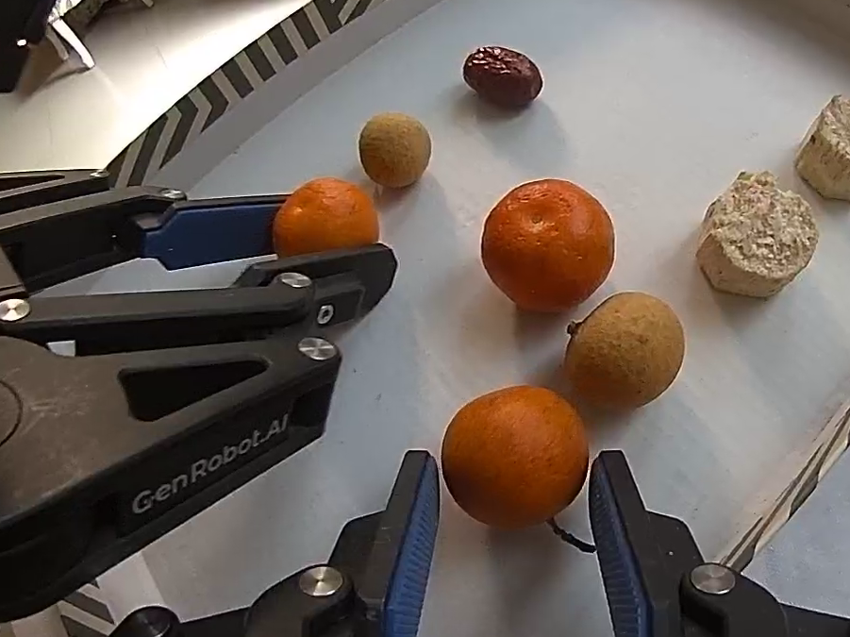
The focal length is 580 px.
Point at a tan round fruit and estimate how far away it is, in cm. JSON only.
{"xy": [622, 359], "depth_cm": 12.6}
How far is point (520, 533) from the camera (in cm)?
13.5
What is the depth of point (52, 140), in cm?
175.3
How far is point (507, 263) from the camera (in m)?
0.14
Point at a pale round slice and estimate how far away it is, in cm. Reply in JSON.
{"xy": [841, 154], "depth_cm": 14.2}
